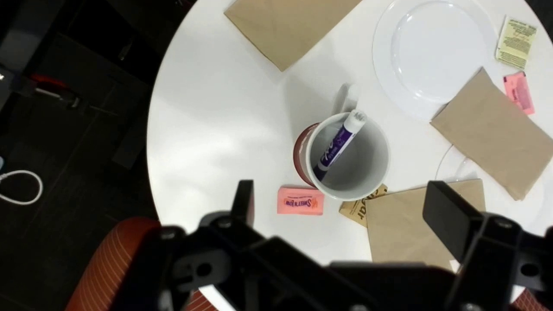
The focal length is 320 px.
what is distance of the cup at [356, 174] to the camera
Answer: 39.3 cm
From where this photo was taken, how far away is the handle at [352, 90]?
Answer: 34.2 cm
Calculate the distance from the handle at [352, 90] to the slim white-and-purple plastic marker at [356, 120].
Answer: 4.2 cm
Do you think the slim white-and-purple plastic marker at [356, 120] or the pink packet at [515, 81] is closer to the camera?
Answer: the slim white-and-purple plastic marker
